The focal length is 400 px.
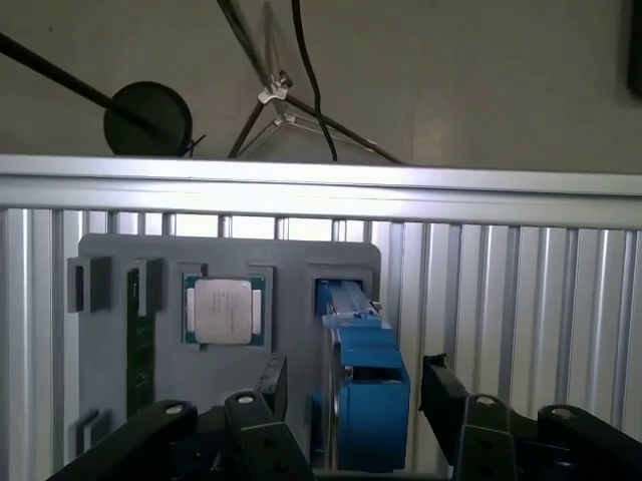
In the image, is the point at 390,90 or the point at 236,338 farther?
the point at 390,90

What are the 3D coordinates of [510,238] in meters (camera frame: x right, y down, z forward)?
(0.132, -0.005, 0.275)

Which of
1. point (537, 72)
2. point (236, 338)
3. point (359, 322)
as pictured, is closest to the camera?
point (359, 322)

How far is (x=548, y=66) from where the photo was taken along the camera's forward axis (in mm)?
1040

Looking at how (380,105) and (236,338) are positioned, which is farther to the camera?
(380,105)

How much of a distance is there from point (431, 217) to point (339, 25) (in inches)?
37.47

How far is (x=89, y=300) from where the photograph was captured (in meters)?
0.247

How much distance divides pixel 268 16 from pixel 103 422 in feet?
3.480

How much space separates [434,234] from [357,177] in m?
0.066

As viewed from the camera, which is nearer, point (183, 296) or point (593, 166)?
point (183, 296)

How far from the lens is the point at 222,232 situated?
27.7cm

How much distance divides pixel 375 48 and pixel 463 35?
0.776 feet

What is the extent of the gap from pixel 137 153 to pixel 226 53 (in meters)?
0.349

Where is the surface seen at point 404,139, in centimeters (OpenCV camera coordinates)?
(22.0, -27.9, 104.0)

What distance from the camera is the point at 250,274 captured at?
0.856ft

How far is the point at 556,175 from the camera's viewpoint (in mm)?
273

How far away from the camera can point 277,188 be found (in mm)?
274

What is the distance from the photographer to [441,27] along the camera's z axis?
1.041 meters

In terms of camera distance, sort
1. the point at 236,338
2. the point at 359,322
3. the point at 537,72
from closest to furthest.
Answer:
the point at 359,322 < the point at 236,338 < the point at 537,72

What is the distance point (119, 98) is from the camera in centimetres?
99.5

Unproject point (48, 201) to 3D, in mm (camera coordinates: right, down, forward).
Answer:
(-192, -31, 277)

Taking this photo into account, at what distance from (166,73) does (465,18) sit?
80.5cm

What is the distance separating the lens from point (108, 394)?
0.268 meters
